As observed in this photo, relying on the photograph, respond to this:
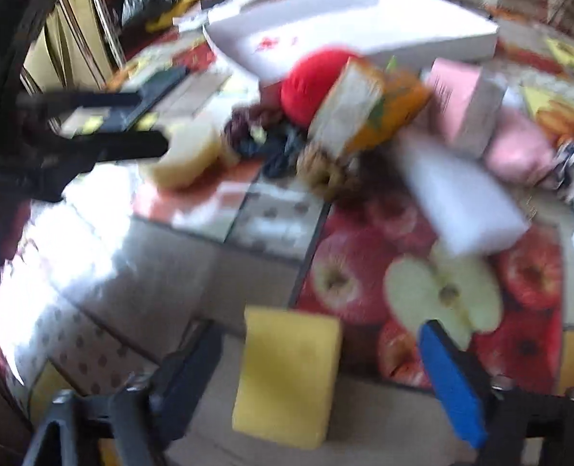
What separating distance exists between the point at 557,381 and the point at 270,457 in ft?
0.513

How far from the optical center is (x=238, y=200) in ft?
0.644

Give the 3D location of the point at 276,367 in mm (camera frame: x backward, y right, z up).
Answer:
(-114, -6, -56)

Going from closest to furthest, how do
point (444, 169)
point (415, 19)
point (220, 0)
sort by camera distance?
point (444, 169) → point (415, 19) → point (220, 0)

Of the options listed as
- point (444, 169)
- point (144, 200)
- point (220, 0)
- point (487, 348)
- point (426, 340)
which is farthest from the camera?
point (220, 0)

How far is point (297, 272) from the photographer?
162 millimetres

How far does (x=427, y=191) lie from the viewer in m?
0.142

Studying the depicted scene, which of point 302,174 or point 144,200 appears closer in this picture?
point 302,174

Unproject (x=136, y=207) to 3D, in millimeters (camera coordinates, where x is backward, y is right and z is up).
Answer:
(-215, -120, 21)

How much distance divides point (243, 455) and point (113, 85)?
1.665 feet

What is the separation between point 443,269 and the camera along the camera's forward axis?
143 millimetres

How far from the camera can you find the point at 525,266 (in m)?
0.131

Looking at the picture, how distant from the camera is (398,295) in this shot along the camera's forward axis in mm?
142

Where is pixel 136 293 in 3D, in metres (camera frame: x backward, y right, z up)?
(-0.176, -0.100, -0.038)

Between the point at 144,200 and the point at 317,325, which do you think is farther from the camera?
the point at 144,200

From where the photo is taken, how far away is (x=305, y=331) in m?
0.120

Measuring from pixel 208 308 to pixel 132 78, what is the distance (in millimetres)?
410

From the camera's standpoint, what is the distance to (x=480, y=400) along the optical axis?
2.18 inches

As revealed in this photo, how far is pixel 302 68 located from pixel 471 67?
0.216 meters

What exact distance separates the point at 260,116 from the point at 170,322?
0.141 meters

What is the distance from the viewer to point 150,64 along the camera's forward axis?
1.293ft

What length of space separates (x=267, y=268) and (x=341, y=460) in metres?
0.110

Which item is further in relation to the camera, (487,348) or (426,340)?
(487,348)
